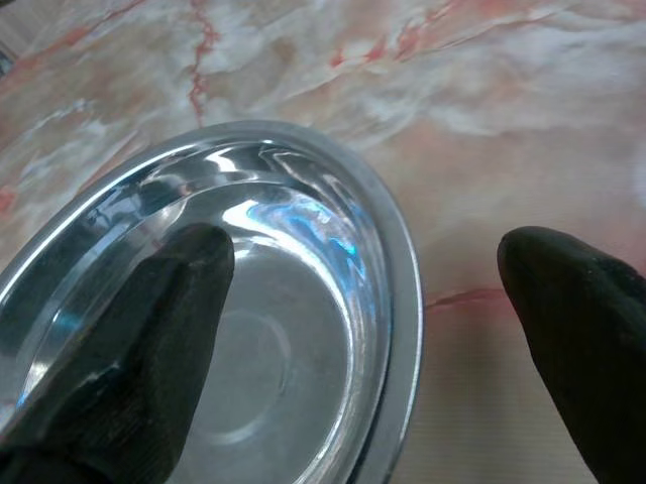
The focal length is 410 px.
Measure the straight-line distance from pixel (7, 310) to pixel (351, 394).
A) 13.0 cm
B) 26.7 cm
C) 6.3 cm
A) 13.0 cm
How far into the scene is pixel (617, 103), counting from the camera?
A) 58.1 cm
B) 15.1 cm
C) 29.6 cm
B) 15.1 cm
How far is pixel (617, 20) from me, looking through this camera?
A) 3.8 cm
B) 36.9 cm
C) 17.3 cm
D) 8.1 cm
C) 17.3 cm
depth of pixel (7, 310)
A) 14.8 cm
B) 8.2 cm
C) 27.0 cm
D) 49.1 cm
A) 14.8 cm
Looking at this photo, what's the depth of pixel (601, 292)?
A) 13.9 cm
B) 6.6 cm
B) 6.6 cm
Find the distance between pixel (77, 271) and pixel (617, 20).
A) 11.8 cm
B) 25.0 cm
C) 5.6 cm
B) 25.0 cm
